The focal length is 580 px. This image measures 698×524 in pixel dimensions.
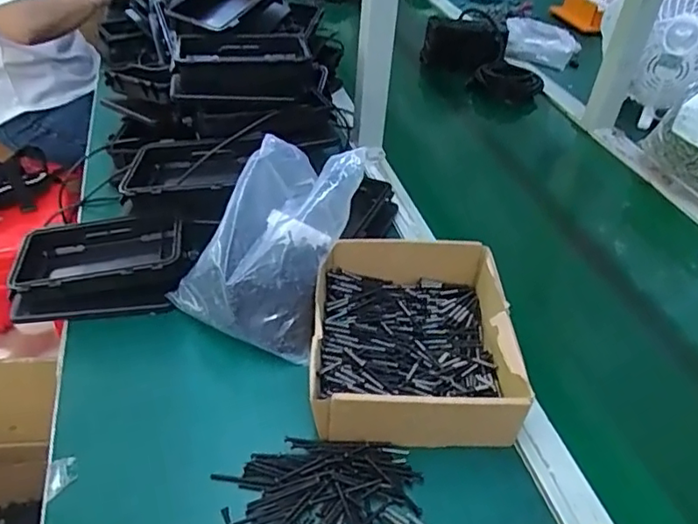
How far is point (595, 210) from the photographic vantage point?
1.078 metres

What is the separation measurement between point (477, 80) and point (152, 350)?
2.710 feet

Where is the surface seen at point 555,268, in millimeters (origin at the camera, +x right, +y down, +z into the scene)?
(412, 13, 1164)

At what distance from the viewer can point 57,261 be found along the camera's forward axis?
2.191ft

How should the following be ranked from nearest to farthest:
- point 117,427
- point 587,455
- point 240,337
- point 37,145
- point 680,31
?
1. point 117,427
2. point 240,337
3. point 680,31
4. point 587,455
5. point 37,145

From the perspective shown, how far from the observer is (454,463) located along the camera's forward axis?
0.510 meters

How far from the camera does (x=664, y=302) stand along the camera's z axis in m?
1.035

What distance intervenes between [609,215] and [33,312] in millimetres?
934

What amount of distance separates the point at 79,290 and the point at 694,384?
1053 millimetres

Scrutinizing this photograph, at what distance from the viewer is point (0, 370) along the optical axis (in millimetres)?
869

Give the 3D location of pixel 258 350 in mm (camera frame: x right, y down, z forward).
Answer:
(-92, 90, 593)

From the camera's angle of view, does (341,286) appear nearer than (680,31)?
Yes

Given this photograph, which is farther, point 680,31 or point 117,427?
point 680,31

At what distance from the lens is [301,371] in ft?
1.893

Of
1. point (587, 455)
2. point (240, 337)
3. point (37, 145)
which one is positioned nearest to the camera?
point (240, 337)

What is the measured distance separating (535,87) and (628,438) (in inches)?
28.58

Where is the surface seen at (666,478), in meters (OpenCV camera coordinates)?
(0.615, 0.421, 1.134)

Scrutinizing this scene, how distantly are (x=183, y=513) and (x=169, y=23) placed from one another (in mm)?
673

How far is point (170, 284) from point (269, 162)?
16.7 centimetres

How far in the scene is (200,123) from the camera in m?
0.764

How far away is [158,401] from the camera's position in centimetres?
54.3

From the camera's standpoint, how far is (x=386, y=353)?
1.877 ft
